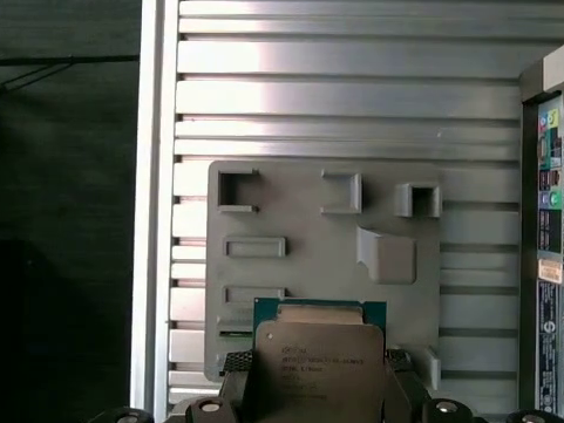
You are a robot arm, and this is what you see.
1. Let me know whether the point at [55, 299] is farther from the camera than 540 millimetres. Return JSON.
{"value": true}
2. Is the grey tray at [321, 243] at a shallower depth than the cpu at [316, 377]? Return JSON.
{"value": false}
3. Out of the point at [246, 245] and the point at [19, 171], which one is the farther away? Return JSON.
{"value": "point at [19, 171]"}
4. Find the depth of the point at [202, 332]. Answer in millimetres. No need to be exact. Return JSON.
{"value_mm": 450}
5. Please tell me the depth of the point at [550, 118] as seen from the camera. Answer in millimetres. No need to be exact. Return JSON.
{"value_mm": 394}
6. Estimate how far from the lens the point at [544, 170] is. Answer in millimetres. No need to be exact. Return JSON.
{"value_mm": 404}
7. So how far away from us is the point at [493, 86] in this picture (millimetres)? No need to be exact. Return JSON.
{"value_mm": 434}
